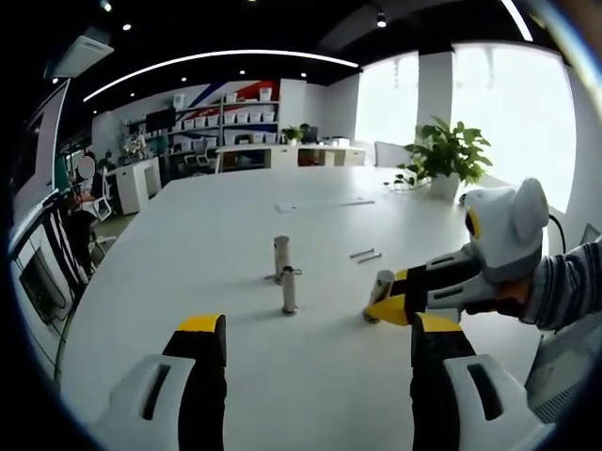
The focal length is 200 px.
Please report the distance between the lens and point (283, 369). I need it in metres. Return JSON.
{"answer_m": 0.151}

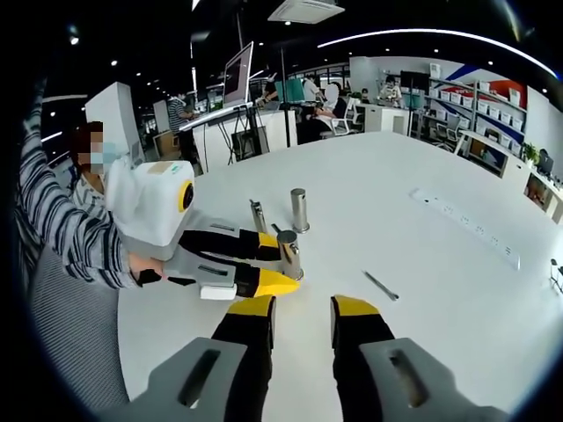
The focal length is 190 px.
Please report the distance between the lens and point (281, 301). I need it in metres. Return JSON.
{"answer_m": 0.187}

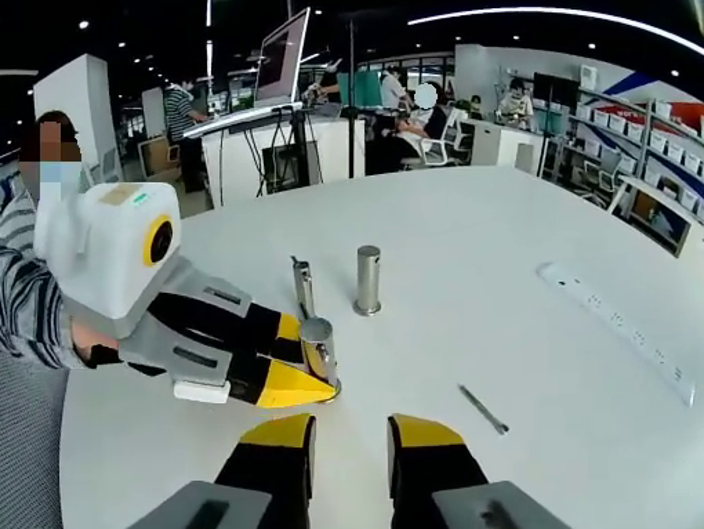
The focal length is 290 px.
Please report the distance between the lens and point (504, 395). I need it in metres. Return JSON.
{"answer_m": 0.191}

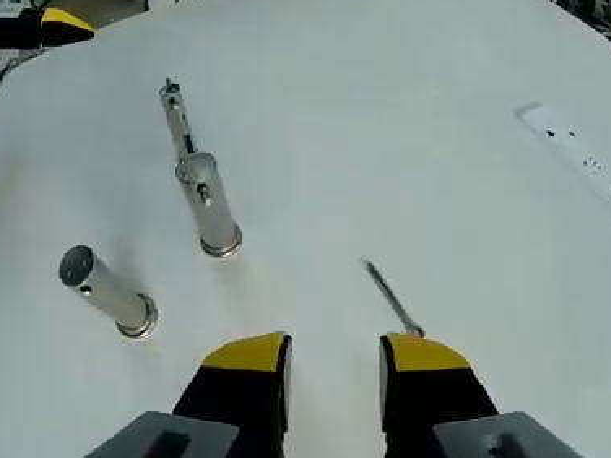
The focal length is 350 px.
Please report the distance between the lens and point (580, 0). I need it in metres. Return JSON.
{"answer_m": 2.652}

